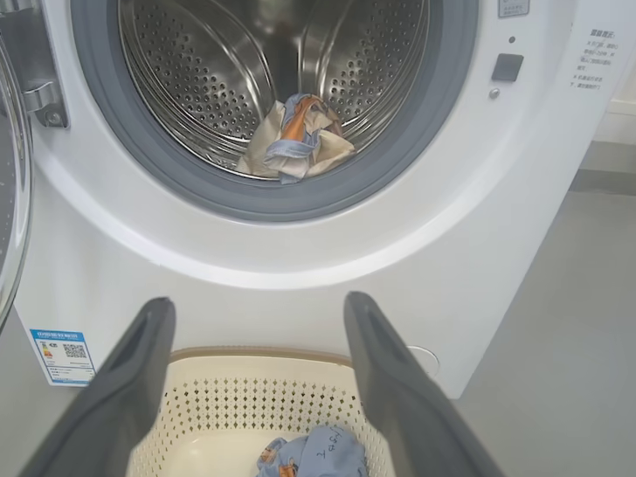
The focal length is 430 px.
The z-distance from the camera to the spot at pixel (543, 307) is 86 cm.
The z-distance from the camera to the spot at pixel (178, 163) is 41 cm.
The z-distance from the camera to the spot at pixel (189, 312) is 50 cm.
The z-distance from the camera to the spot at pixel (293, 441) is 51 cm.
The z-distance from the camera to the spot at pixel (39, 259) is 43 cm.
